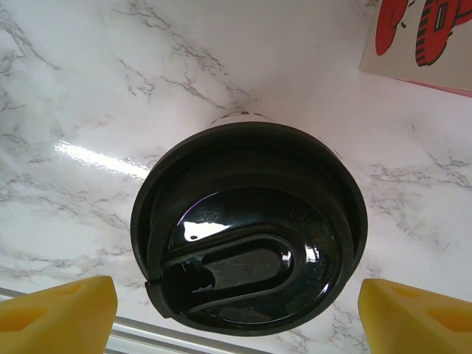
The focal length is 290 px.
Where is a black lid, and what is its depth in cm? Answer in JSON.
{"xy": [247, 228], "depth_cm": 9.3}
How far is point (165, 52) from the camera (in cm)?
18.5
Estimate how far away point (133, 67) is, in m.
0.188
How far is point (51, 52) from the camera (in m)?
0.185
